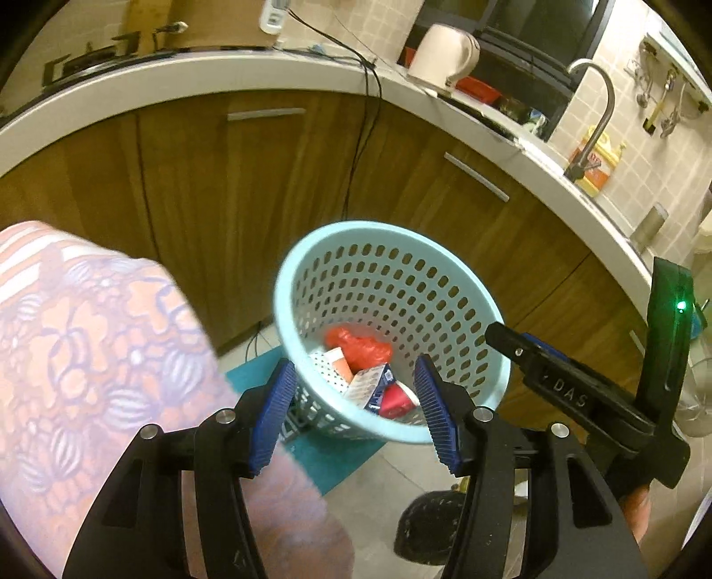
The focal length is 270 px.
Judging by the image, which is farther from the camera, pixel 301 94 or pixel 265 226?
pixel 265 226

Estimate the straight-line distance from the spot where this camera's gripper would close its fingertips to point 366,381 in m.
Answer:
0.27

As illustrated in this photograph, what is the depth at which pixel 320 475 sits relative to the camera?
0.36m

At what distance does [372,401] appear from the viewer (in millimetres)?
349

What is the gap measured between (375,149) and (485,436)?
22.62 inches

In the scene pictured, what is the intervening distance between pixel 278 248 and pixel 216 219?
0.22 metres

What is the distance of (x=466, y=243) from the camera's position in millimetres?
506

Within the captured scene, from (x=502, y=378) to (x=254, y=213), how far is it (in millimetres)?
495

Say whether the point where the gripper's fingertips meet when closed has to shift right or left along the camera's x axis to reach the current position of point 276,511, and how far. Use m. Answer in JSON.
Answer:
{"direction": "left", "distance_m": 0.040}

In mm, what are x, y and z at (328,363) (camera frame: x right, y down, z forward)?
(-42, 103, 403)

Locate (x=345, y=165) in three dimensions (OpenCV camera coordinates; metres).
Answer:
(-0.023, -0.299, 0.586)

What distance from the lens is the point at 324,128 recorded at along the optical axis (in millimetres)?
450

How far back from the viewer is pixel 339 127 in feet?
1.55

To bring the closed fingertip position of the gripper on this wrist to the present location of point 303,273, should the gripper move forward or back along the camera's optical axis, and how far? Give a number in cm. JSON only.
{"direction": "forward", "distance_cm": 16.1}

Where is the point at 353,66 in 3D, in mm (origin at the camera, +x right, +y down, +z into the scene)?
(-5, -424, 378)

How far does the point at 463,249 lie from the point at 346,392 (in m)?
0.35

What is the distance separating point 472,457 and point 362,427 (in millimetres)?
137

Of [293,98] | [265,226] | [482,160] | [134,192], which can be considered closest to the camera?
[134,192]

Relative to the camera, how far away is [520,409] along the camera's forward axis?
0.59 m

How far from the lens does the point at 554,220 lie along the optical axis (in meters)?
0.36

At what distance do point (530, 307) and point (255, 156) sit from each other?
581mm

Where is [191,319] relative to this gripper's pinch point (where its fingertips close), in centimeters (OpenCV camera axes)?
(-10.4, -1.9, 2.1)

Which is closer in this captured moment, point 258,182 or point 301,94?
point 301,94

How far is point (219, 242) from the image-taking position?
473mm

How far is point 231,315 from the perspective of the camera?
0.68 m

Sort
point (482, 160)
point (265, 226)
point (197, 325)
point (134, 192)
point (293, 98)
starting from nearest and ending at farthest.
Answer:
point (197, 325)
point (134, 192)
point (293, 98)
point (482, 160)
point (265, 226)

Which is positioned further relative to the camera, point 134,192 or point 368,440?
point 368,440
